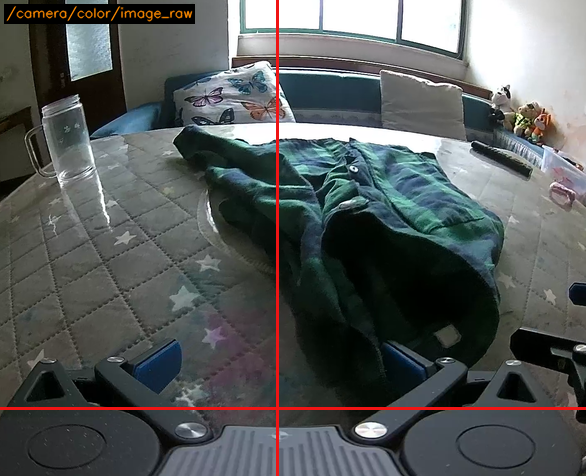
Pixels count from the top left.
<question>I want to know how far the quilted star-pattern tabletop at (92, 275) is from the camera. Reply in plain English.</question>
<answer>I'd estimate 23 centimeters.</answer>
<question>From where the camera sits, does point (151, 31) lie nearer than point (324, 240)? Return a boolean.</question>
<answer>false</answer>
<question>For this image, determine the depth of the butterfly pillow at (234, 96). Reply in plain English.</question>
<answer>That's 160 centimeters.</answer>
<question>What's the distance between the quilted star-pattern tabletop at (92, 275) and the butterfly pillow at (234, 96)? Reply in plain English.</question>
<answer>About 160 centimeters, straight-line.</answer>
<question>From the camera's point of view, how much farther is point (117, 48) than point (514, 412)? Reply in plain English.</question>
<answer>Roughly 160 centimeters.</answer>
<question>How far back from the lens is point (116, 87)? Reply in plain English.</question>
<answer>That's 183 centimeters.</answer>
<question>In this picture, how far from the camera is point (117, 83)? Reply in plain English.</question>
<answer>Around 181 centimeters.</answer>
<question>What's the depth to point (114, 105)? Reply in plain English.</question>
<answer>Maybe 199 centimeters.</answer>
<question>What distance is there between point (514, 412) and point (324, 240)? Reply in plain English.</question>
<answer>That's roughly 15 centimeters.</answer>
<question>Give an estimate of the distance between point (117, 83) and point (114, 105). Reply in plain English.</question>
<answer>I get 23 centimeters.</answer>
